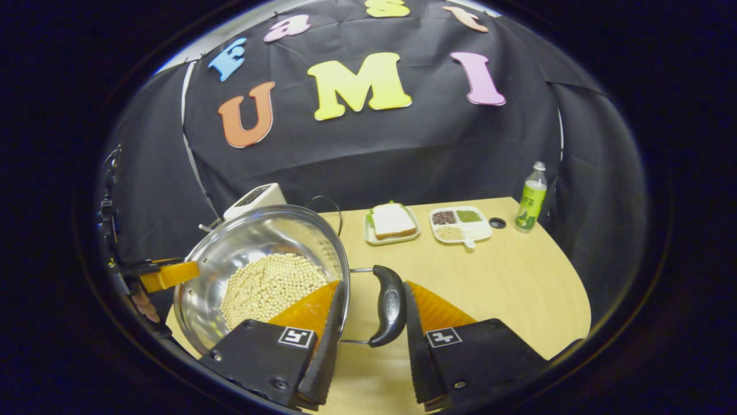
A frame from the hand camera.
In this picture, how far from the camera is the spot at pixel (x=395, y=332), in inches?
The spot at pixel (x=395, y=332) sits about 3.4 in away.
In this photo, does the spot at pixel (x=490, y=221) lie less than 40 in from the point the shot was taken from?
yes
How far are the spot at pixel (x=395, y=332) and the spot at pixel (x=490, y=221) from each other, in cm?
I get 51.0 cm.
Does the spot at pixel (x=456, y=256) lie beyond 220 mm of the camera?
yes
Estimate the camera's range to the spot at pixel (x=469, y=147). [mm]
Roughly 600 mm from the viewpoint.
